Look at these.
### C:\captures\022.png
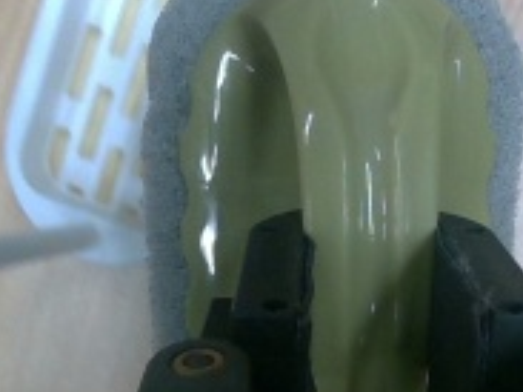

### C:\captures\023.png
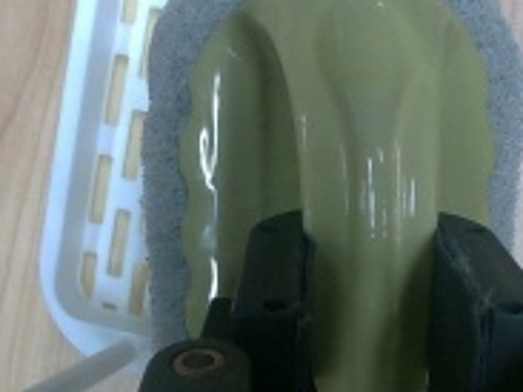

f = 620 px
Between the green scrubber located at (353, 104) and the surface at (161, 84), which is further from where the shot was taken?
The surface at (161, 84).
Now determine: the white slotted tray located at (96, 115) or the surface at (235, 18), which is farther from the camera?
The white slotted tray located at (96, 115).
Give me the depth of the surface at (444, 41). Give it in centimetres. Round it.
Around 11 centimetres.
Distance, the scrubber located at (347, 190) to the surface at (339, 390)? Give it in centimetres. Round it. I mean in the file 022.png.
Around 3 centimetres.
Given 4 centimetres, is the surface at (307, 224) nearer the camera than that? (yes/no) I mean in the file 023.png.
No.
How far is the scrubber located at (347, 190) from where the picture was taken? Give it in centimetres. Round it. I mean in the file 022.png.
Around 10 centimetres.
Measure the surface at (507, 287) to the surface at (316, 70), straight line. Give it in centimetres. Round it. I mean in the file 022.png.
Around 4 centimetres.
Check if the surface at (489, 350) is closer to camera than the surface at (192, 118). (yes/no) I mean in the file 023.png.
Yes.
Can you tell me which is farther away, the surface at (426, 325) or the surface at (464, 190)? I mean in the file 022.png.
The surface at (464, 190).
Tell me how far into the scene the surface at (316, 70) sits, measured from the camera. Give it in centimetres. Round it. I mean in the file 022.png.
Around 10 centimetres.
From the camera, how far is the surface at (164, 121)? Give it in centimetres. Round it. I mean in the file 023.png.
Around 13 centimetres.
